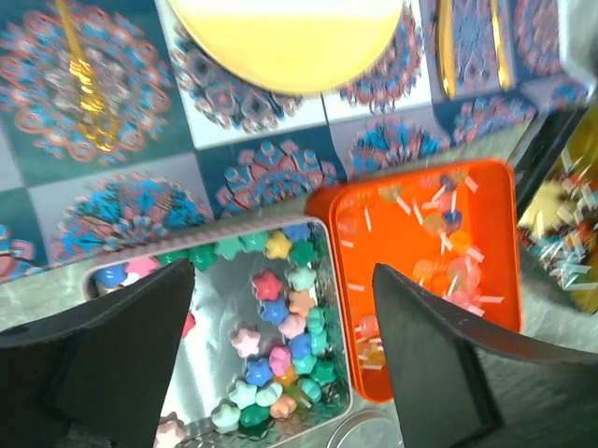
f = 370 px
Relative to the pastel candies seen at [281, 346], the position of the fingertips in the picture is higher.
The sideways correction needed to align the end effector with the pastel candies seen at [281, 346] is 0.008 meters to the left.
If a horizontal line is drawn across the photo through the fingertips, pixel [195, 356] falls below it.
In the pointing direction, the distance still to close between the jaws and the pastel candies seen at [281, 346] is 0.040 meters.
